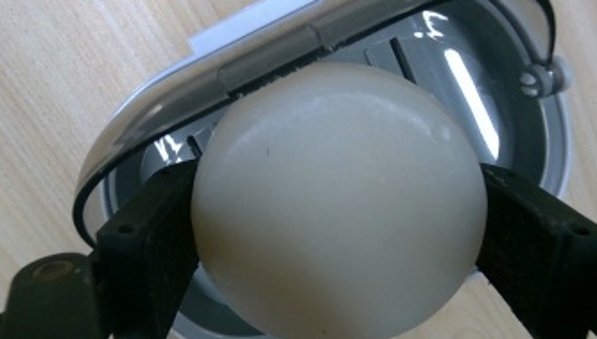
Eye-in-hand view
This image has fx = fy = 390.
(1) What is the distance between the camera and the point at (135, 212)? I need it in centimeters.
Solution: 7.3
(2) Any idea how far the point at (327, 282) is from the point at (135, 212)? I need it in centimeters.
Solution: 4.1
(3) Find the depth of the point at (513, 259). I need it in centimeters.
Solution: 8.0
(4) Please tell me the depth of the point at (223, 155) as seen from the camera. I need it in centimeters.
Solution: 7.6
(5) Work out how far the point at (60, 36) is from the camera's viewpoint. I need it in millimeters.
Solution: 136
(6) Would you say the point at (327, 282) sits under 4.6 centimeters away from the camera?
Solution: No.
